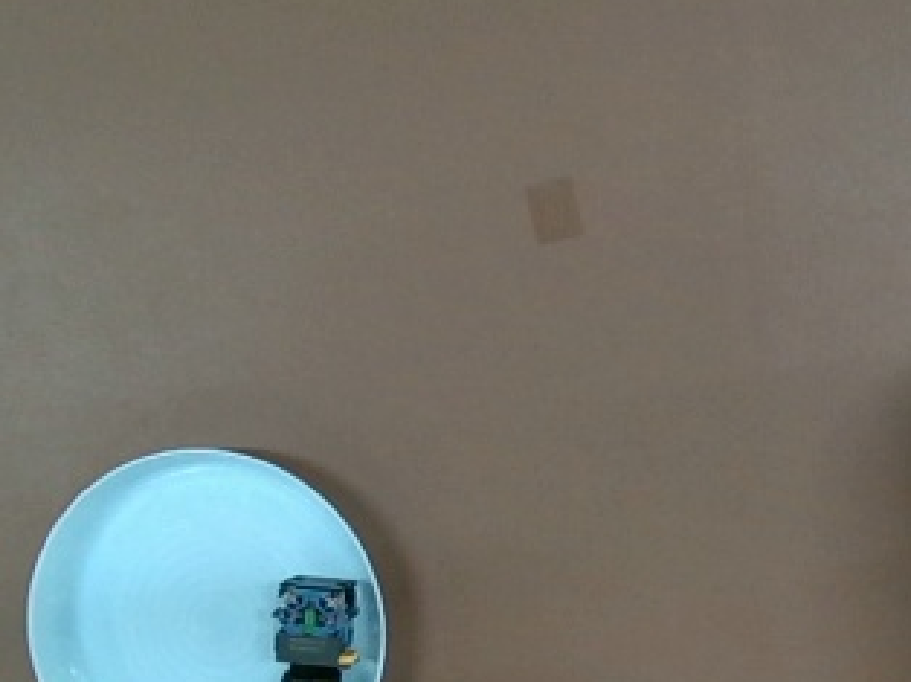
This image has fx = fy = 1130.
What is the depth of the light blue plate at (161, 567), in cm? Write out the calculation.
Real size ≈ 18.4 cm
Edge pixels: (30, 628), (384, 628)
Size in the image = 384 - 30 = 354 px
Depth = focal length * real size / size in the image = 1130 * 18.4 / 354 = 58.7 cm
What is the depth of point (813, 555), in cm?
56.4
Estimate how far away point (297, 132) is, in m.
0.56
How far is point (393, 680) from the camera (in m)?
0.58
